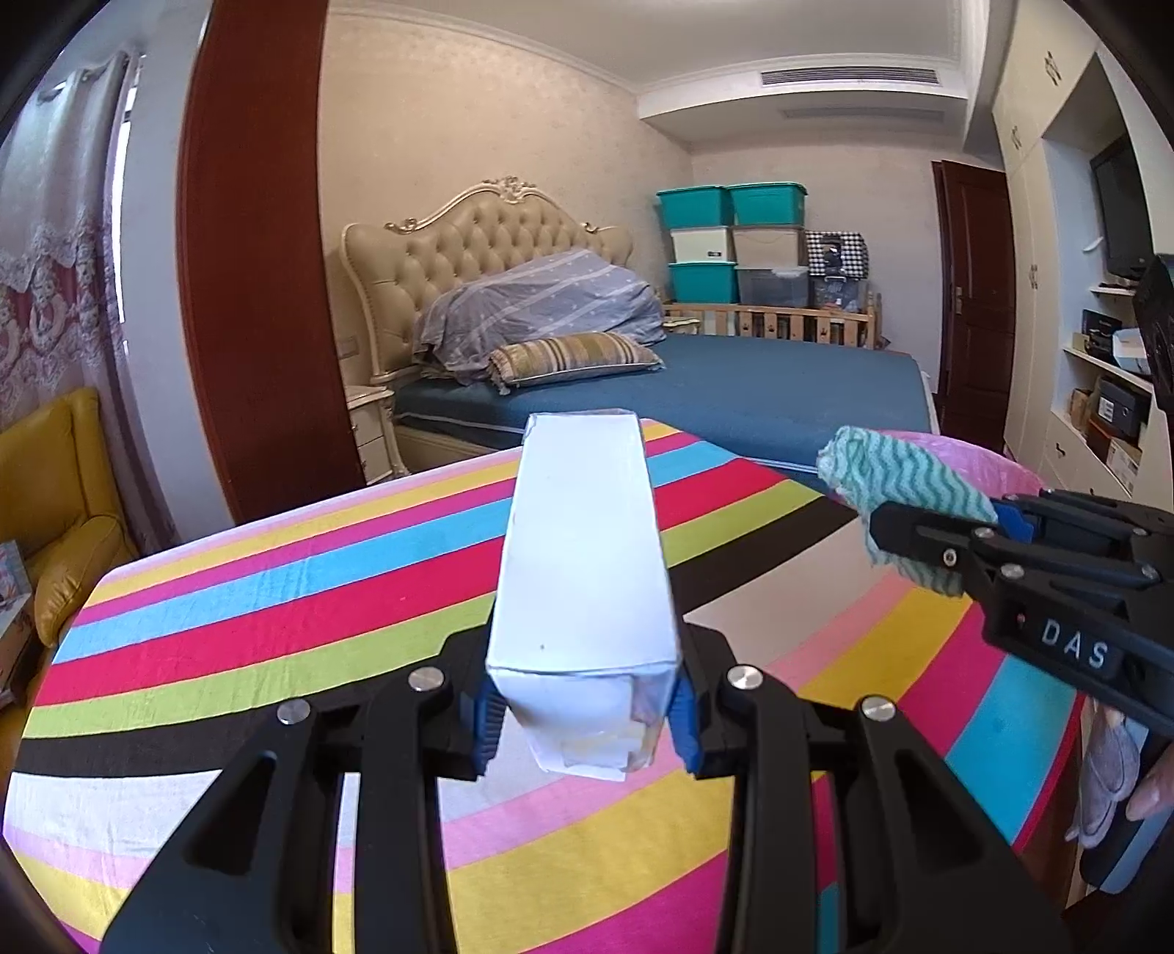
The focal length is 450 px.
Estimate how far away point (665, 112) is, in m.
2.810
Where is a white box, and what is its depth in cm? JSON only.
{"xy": [585, 643], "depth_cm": 7.9}
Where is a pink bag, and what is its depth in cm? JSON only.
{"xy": [947, 448], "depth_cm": 41.6}
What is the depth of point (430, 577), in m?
0.319
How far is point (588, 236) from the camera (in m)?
2.643
